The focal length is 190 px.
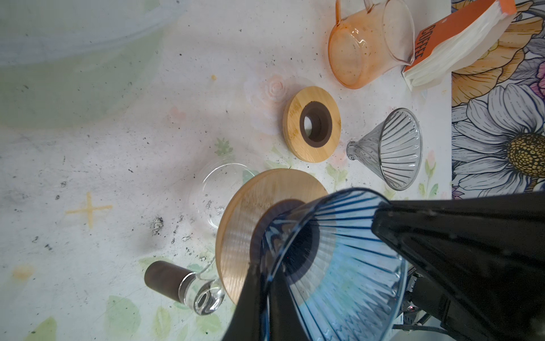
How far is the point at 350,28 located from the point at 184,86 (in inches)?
10.24

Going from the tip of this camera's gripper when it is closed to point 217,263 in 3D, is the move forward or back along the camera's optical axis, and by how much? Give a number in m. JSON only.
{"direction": "forward", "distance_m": 0.029}

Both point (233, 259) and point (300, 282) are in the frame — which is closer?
point (233, 259)

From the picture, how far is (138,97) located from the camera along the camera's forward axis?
19.5cm

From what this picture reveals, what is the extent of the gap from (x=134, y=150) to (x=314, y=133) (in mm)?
233

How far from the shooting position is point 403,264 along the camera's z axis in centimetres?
12.4

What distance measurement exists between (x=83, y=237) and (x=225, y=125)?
17.4 cm

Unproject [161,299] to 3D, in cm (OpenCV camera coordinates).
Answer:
(-11.6, 14.1, 21.3)

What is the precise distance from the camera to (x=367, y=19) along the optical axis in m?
0.259

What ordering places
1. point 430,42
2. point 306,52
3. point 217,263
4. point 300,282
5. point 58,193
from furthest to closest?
point 430,42 → point 306,52 → point 58,193 → point 300,282 → point 217,263

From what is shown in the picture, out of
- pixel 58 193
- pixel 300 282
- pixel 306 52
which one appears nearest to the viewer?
pixel 300 282

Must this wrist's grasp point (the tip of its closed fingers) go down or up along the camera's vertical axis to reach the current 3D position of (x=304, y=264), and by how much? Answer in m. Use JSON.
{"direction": "down", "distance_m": 0.024}

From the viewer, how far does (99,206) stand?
0.605 ft

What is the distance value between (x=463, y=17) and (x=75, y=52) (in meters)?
0.592

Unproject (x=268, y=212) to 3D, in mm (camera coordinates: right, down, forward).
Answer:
(2, 33, 138)

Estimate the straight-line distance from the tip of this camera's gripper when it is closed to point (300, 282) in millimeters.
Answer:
67

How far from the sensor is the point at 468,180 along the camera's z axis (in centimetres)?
57.6

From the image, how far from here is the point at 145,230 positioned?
20.3 cm

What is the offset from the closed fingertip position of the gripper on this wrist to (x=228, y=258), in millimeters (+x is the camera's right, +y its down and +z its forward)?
(-23, 6, 30)

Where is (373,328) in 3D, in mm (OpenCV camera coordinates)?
(69, 98, 123)

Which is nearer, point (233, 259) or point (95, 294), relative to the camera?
point (233, 259)

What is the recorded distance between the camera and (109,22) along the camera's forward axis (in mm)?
182

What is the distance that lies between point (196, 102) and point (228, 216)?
14.7 cm

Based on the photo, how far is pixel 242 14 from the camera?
24.2 centimetres

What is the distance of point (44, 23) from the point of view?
0.162 metres

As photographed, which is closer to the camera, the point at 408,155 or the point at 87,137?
the point at 87,137

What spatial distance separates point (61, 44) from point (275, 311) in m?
0.254
